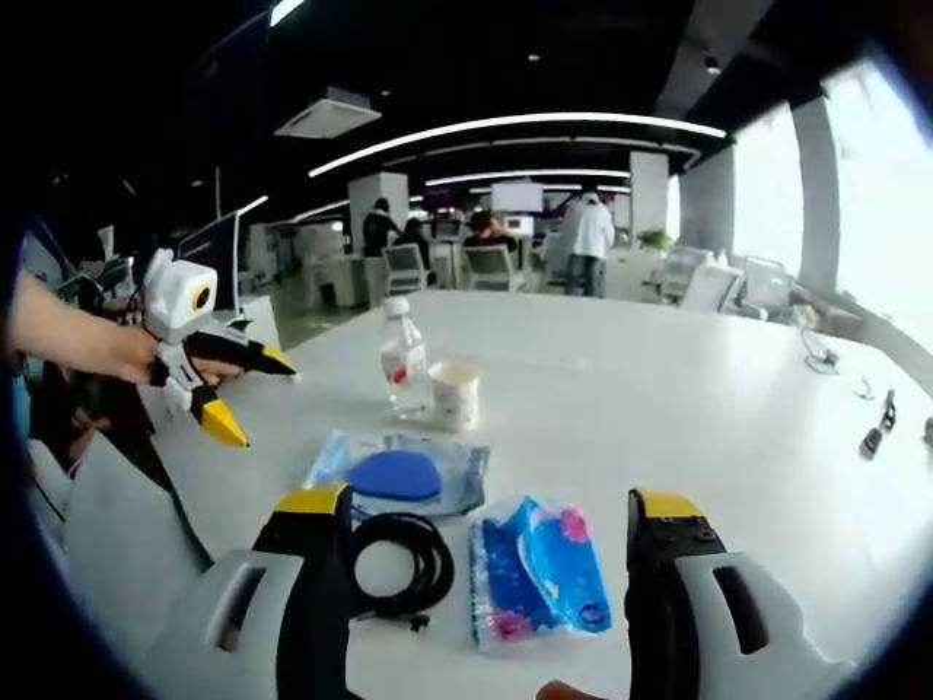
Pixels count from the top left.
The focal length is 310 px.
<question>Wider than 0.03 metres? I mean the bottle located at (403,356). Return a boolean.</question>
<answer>true</answer>
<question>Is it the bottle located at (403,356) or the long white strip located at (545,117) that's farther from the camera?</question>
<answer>the long white strip</answer>
